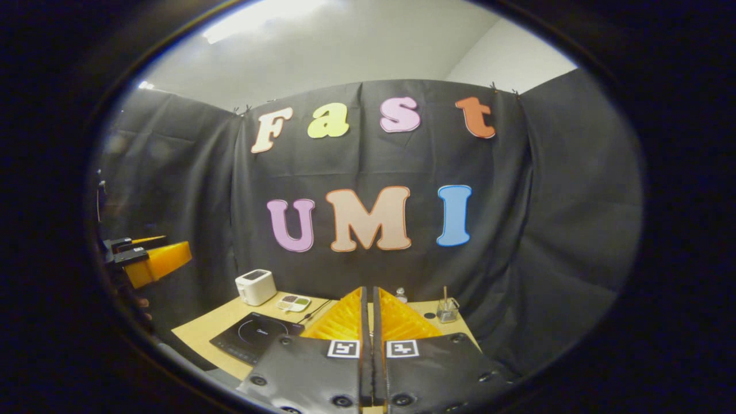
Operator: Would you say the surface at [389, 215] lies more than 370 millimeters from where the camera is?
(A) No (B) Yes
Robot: B
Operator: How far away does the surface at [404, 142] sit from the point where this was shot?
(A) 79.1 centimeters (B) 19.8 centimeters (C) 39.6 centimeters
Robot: A
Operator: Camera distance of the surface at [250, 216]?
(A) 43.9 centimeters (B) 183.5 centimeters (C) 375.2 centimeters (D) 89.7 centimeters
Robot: D
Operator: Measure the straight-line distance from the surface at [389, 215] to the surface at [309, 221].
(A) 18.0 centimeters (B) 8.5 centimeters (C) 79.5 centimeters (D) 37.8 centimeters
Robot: D
